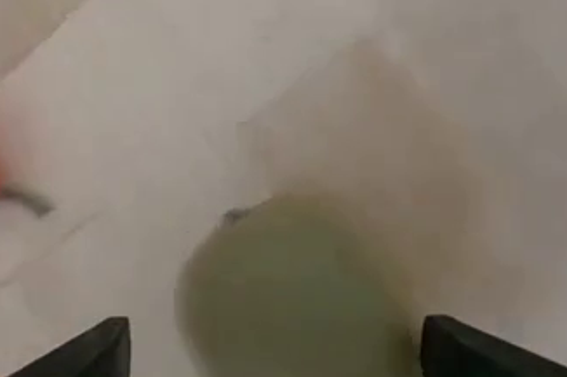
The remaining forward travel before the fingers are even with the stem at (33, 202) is 0.06 m.
